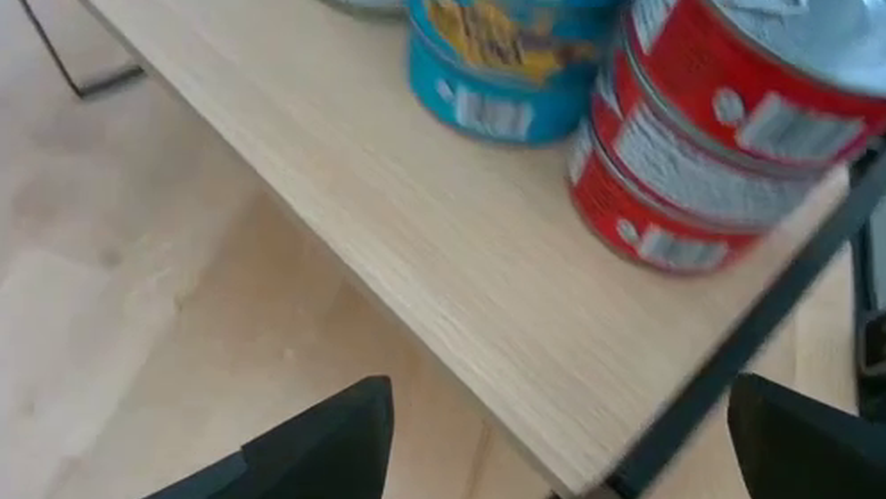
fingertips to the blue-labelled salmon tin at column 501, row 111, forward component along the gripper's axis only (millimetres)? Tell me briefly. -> Around 134 mm to go.
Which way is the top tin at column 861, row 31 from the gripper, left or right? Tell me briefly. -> I'd say right.
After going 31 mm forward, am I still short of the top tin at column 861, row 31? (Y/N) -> Y
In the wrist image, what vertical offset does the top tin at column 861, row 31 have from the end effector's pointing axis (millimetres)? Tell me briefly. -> Looks like 73 mm up.
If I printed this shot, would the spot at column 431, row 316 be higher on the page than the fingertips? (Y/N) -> Y.
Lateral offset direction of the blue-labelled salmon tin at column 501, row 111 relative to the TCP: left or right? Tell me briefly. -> Should be left.
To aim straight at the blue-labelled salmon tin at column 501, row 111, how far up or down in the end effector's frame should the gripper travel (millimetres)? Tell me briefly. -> Around 50 mm up, I think.
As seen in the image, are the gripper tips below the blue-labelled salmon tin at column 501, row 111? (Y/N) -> Y.
